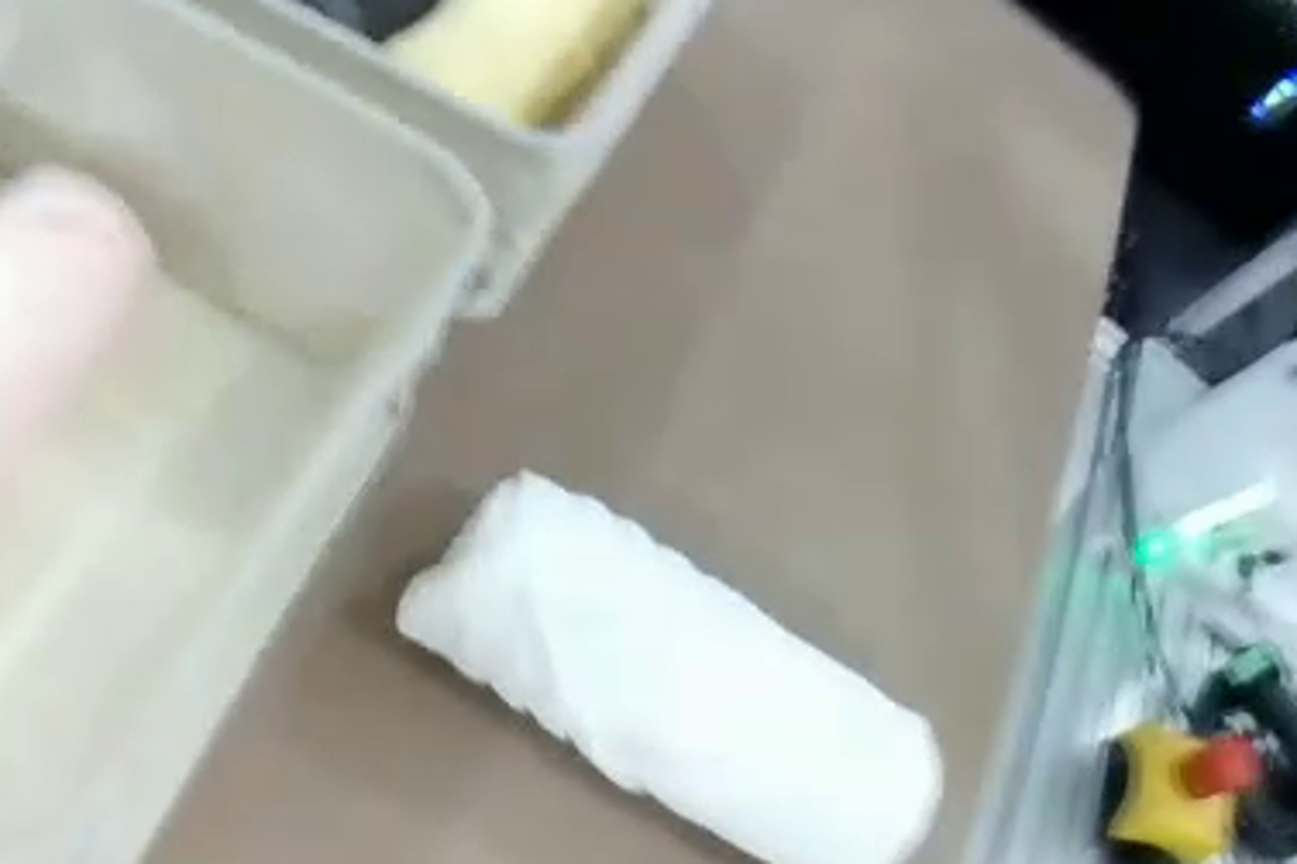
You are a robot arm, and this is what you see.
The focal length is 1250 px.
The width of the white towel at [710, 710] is 8.3cm.
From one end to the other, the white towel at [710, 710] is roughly 20.5cm.
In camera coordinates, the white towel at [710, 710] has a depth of 44.6cm.
